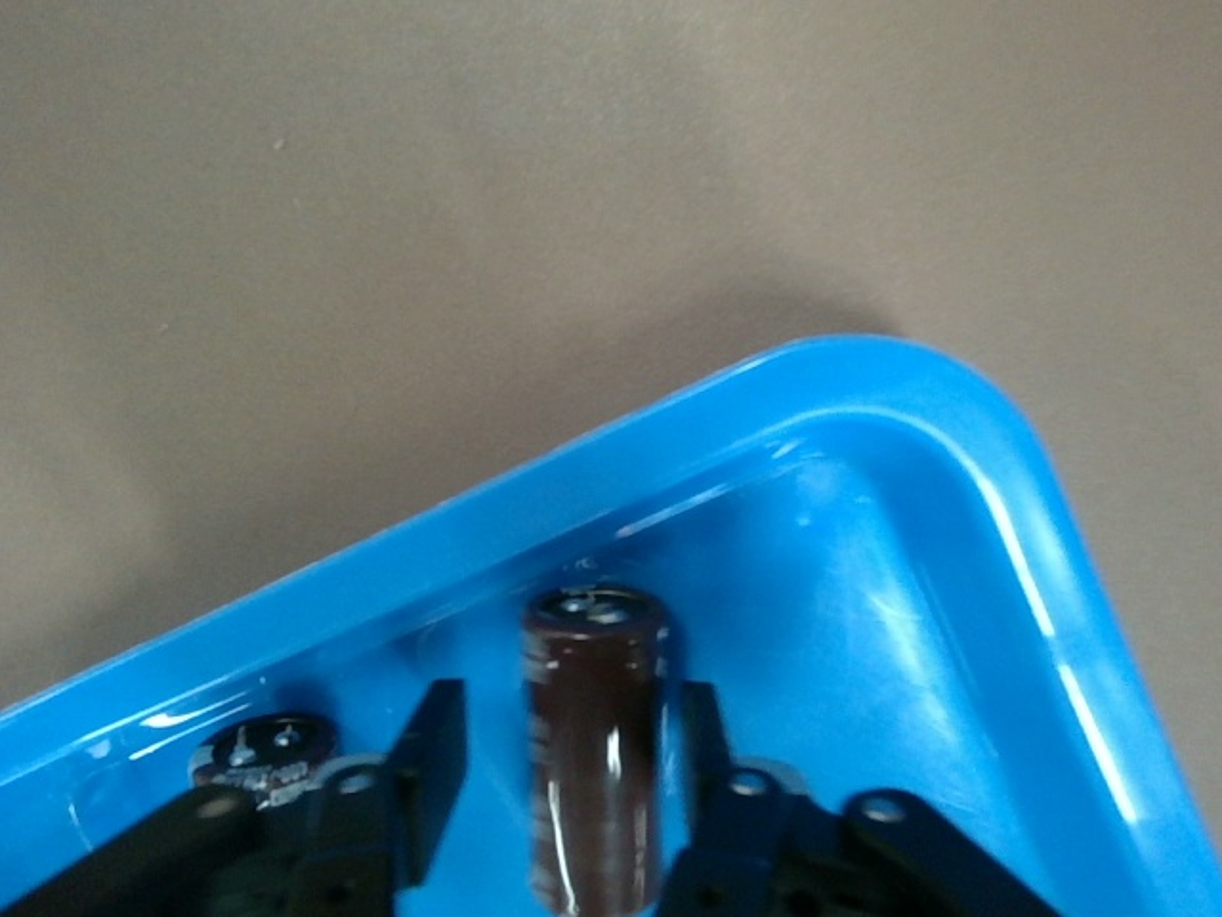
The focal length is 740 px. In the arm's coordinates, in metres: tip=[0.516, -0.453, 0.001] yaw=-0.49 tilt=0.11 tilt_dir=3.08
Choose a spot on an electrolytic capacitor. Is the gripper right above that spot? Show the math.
Electrolytic capacitor: pixel (596, 736)
Where the gripper would land: (570, 746)
Gap right in the image ≈ 0.010 m
Gap up in the image ≈ 0.018 m
Image right, in the arm's axes = (cos(yaw), sin(yaw)) = (cos(-0.49), sin(-0.49)) = (0.882, -0.471)
Image up, in the arm's axes = (-sin(yaw), cos(yaw)) = (0.471, 0.882)
Move = gap right × image right + gap up × image up = 0.010 × (0.882, -0.471) + 0.018 × (0.471, 0.882) = (0.017, 0.011) m
Goal = tip + move = (0.516, -0.453) + (0.017, 0.011) = (0.533, -0.442) m
Distance to move = √(0.017² + 0.011²) = 0.02025 m
Lined up (within 0.02 m)? 0.02025 ≥ 0.02, so no
